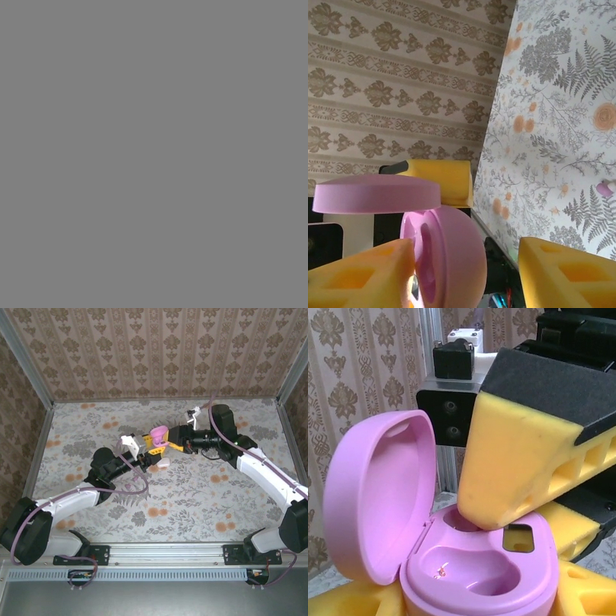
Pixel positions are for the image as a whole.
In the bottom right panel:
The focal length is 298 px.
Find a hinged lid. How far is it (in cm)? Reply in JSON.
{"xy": [380, 498], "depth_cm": 8.3}
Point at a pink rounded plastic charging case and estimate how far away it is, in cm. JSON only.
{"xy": [479, 582], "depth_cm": 7.5}
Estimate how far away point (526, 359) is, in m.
0.11
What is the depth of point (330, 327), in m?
0.56
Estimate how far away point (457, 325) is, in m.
0.74
